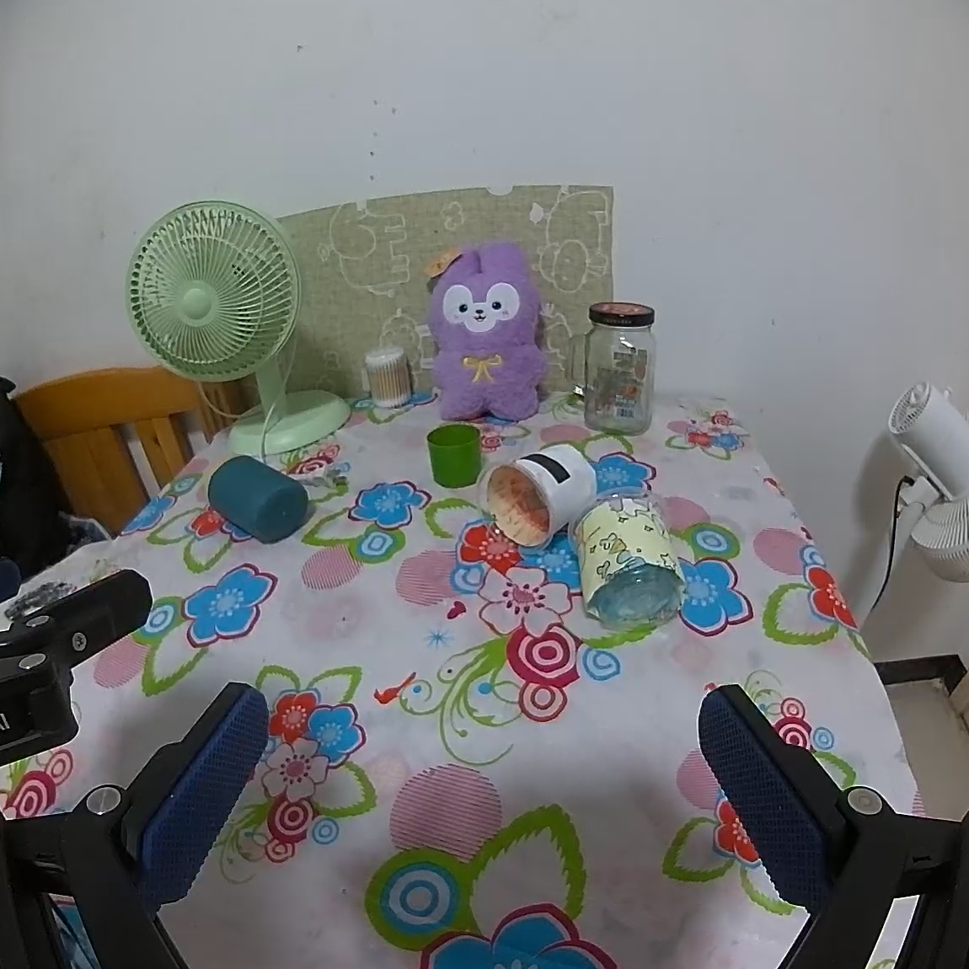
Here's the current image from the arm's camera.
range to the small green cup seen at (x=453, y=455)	0.48 meters
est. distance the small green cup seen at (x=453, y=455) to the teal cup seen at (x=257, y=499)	0.19 meters
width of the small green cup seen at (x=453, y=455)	0.05 meters
